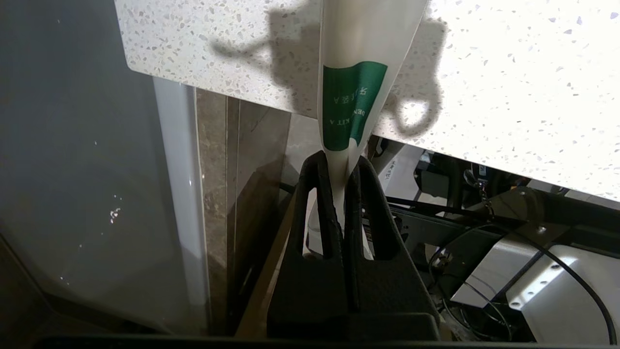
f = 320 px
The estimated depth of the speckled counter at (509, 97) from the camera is 9 inches.
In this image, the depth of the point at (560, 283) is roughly 16 inches.
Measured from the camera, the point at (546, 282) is 16 inches away.
